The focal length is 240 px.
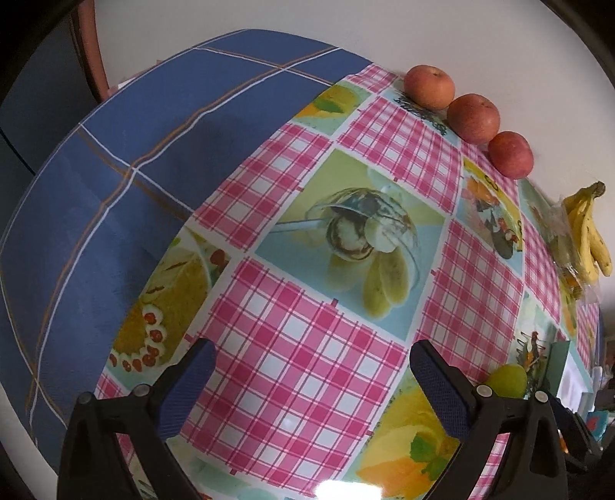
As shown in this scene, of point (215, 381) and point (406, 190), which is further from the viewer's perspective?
point (406, 190)

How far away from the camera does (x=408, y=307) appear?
151 mm

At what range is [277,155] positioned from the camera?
16.7 cm

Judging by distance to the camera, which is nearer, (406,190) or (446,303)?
(446,303)

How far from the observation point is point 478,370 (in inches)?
5.82

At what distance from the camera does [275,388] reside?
0.12 m

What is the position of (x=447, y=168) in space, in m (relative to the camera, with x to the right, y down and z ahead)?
(0.140, -0.105, 0.198)

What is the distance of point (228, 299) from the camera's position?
0.13 meters

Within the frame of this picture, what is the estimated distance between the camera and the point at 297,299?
0.14m

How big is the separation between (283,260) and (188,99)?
21.0 centimetres

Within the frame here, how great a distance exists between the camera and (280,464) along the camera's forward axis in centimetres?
10.7

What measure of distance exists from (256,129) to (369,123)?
0.11 meters

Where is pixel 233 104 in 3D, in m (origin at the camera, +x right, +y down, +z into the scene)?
(-0.076, -0.162, 0.180)

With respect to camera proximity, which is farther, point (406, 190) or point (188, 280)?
point (406, 190)

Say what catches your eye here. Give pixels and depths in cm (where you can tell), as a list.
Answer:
- red apples [474, 117]: 19.8 cm
- green apple [505, 380]
- blue checked cloth [115, 192]: 13.5 cm

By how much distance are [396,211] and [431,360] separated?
12.0cm

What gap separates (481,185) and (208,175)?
27.6cm

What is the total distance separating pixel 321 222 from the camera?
0.513 ft
